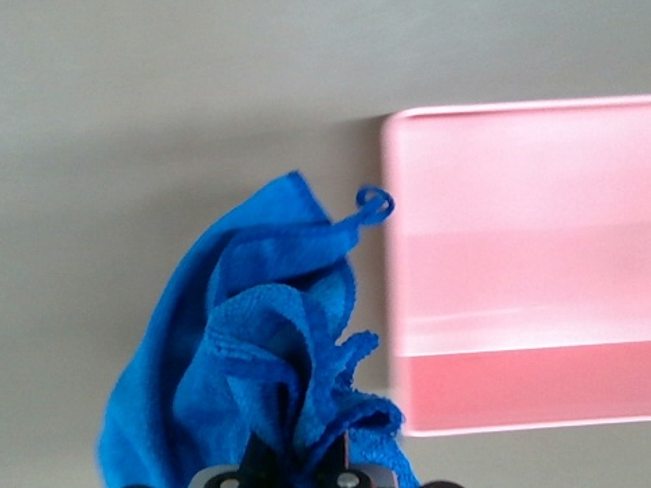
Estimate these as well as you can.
Query: which one closer to camera, point [636, 238] or the blue cloth seen at [238, 329]?
Result: blue cloth seen at [238, 329]
Query: Along the viewing direction, how far away is the pink bin seen at [576, 261] (cm)? Number only.
Result: 43.2
Query: What is the distance between the camera and point [404, 125] (cm)? Number only.
Result: 40.0
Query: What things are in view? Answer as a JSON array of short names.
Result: ["cloth", "plastic bin", "gripper", "flat grey surface"]
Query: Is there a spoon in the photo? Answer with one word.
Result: No
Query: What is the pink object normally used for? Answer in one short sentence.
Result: It is used for holding or storing things.
